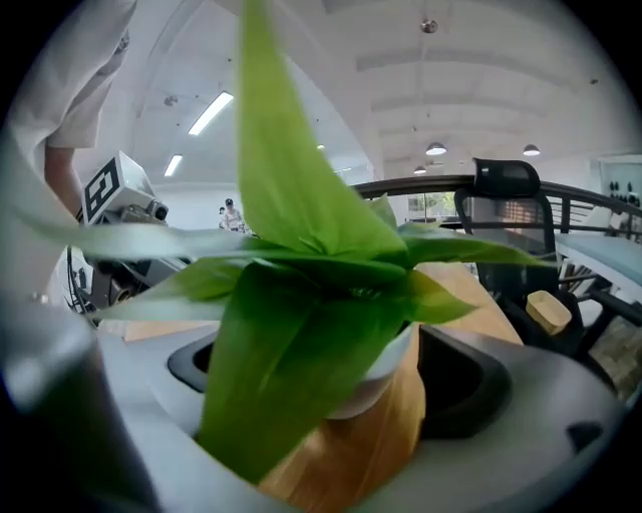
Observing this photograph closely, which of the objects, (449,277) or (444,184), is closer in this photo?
(449,277)

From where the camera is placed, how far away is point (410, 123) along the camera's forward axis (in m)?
3.14

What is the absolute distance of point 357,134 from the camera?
2.13 m

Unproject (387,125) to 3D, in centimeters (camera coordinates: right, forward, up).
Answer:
(178.3, 340.8, 365.4)

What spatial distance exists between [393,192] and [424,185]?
0.486 ft

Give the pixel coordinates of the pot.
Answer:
[390,364]

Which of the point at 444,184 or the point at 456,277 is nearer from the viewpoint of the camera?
the point at 456,277

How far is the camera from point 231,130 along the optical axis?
3022mm

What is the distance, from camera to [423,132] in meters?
3.40

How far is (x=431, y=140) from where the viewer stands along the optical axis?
3696mm

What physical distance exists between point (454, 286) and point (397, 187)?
570mm

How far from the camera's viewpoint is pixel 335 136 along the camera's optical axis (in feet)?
13.23

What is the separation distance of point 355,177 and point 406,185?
497.4 centimetres

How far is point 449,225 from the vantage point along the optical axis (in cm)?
59.3

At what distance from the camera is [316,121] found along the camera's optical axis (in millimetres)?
3502

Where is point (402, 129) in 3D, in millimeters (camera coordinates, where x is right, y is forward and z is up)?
(2299, 3478, 3671)

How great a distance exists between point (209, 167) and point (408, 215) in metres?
8.46
